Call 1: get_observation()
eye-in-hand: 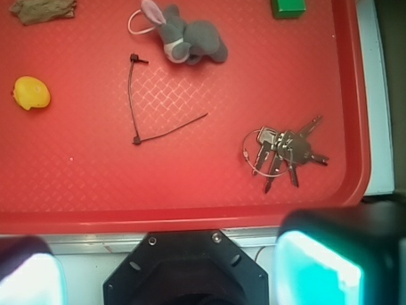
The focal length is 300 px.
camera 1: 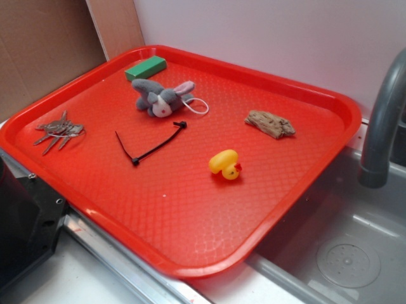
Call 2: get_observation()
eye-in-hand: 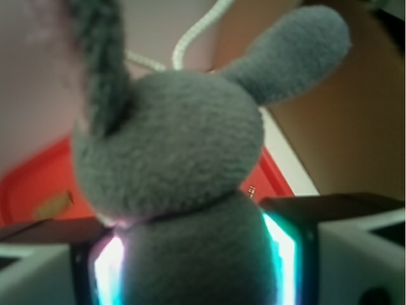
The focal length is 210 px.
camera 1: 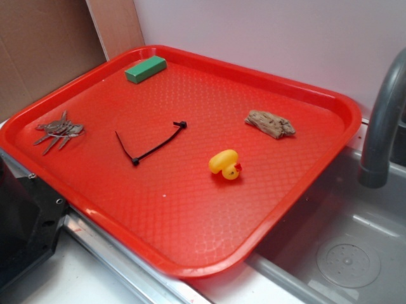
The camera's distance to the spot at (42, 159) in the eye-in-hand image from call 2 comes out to 12.3 in.
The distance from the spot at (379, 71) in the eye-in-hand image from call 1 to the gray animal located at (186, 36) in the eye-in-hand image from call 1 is 9.3 in.
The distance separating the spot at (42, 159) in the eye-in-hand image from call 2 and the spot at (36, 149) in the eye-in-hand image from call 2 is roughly 0.7 in.
